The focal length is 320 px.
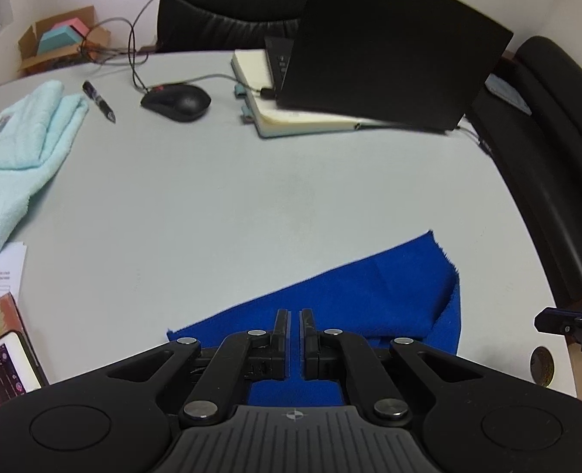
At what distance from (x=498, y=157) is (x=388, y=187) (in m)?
1.458

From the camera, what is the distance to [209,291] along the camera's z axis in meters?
0.313

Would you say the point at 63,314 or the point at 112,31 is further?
the point at 112,31

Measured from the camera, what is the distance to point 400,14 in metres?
0.310

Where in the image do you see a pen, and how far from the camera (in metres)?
[99,102], 0.410 metres

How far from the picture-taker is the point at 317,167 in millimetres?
416

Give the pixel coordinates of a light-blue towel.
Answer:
(17,157)

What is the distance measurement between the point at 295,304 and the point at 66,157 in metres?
0.363

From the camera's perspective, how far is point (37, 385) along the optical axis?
0.699ft

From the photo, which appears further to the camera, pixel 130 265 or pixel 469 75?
pixel 469 75

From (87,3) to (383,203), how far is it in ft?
5.773

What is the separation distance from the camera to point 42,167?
32.5cm

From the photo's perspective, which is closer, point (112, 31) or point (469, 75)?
point (469, 75)

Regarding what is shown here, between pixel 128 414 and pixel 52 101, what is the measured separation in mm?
485

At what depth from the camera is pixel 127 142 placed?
1.276ft

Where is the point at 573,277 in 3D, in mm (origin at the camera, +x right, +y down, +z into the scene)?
(1228, 175, 1010)

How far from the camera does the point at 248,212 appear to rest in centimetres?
36.5

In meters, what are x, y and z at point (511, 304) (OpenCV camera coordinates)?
(0.300, 0.093, 0.362)

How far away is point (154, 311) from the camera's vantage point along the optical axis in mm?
293

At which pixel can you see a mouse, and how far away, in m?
(176, 103), 0.407 m
